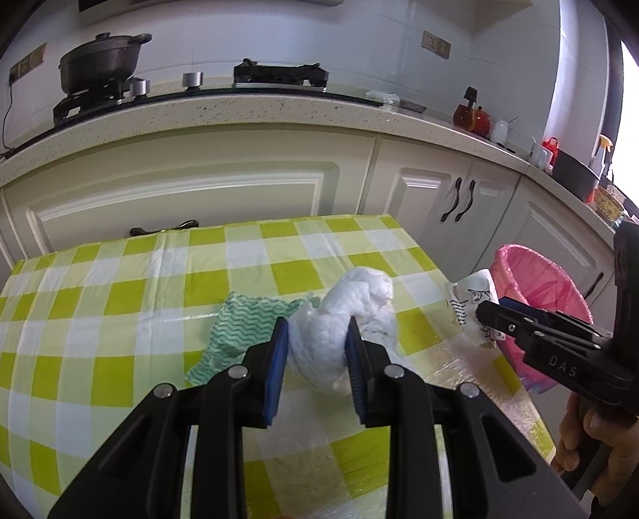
the crumpled white tissue near x=319, y=340 depth value = 10.9 centimeters
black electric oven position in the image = no black electric oven visible
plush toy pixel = plush toy not found
green-checked table position in the image = x=114, y=301
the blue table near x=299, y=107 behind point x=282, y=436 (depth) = no blue table in view
